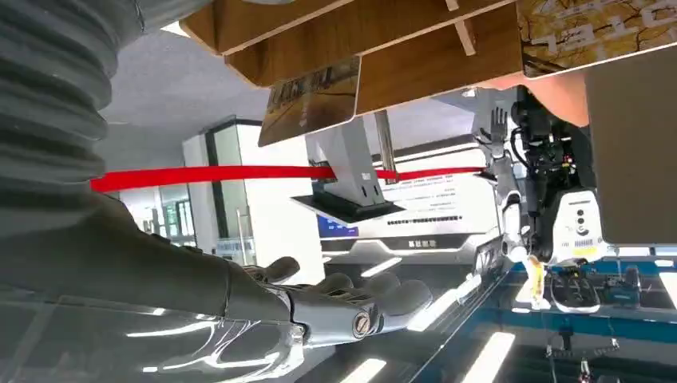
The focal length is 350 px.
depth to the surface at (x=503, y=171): 1.74m
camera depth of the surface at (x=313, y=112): 0.15m
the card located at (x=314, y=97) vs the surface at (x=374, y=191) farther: the surface at (x=374, y=191)
